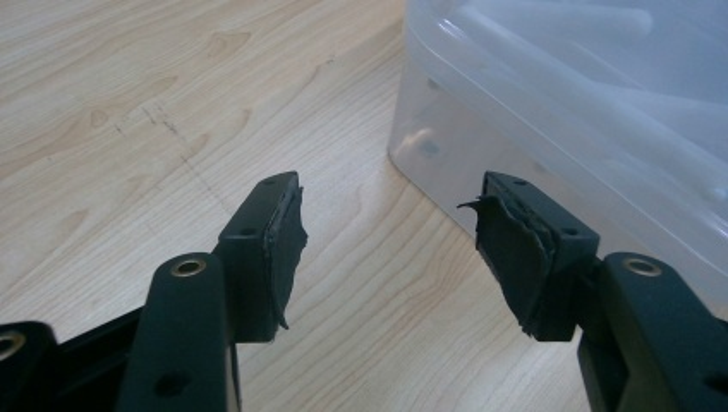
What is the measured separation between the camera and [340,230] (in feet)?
0.735

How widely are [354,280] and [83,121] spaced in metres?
0.209

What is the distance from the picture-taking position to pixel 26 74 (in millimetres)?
258

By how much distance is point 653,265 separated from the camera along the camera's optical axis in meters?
0.070

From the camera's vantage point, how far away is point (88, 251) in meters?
0.209

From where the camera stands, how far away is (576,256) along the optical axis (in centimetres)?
7.6

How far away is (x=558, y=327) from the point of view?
0.082 metres

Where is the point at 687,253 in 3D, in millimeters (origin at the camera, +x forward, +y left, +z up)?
(120, -105, -15)

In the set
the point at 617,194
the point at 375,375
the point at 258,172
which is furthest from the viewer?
the point at 258,172

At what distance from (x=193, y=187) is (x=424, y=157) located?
0.468 ft

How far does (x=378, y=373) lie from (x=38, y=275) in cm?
19.1

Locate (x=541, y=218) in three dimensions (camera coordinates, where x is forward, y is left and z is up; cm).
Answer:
(8.3, -4.0, -0.3)

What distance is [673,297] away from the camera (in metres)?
0.062

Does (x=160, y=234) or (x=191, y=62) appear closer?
(x=160, y=234)

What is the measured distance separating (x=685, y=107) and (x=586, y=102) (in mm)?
235

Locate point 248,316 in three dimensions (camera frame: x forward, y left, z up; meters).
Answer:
(0.081, 0.025, -0.024)

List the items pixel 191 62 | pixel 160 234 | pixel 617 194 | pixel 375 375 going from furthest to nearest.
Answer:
1. pixel 191 62
2. pixel 160 234
3. pixel 375 375
4. pixel 617 194

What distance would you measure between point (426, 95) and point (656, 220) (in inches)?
4.22

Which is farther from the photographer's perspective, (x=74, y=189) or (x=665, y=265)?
(x=74, y=189)

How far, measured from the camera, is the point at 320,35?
294 millimetres

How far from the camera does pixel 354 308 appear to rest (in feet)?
0.672

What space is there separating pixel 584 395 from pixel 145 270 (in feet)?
0.807

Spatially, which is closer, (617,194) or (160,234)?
(617,194)
